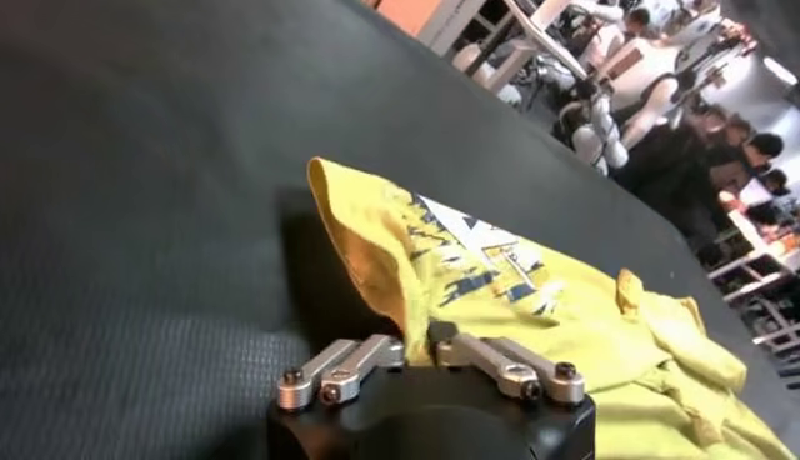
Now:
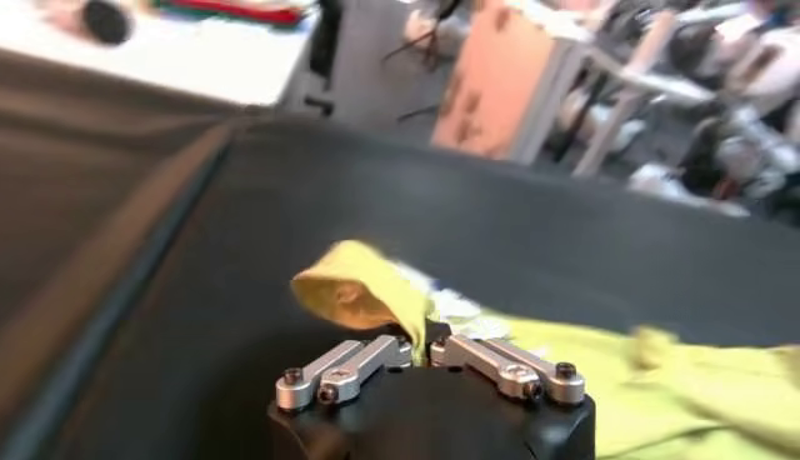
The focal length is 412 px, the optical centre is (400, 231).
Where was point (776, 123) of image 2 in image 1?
[619, 124]
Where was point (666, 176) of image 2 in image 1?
hidden
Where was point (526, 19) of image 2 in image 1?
out of view
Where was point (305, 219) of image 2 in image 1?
out of view
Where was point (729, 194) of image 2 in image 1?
hidden
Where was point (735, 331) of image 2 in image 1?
[583, 257]
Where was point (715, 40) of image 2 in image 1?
[595, 42]
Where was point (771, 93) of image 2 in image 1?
[626, 92]
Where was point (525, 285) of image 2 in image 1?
[394, 153]
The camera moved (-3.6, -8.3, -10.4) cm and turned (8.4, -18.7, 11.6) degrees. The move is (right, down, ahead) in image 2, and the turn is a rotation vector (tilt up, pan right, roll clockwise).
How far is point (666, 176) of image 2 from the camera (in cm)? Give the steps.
Same point in image 1: hidden, so can't triangulate
Depth ≈ 215.8 cm
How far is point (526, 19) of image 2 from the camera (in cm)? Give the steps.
Same point in image 1: out of view, so can't triangulate
Depth ≈ 125.0 cm
